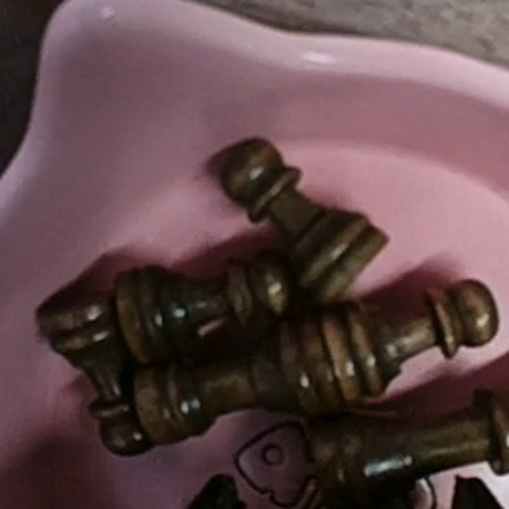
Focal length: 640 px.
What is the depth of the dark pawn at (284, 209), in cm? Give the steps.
Real size ~ 2.8 cm
Edges: (222, 156), (357, 272)
Apparent size = sqrt((357 - 222)**2 + (272 - 156)**2) = 178 px
Depth = focal length * real size / apparent size = 640 * 2.8 / 178 = 10.1 cm
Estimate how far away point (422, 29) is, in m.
0.094
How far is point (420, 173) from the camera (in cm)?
10.6
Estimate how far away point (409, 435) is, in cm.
9.2
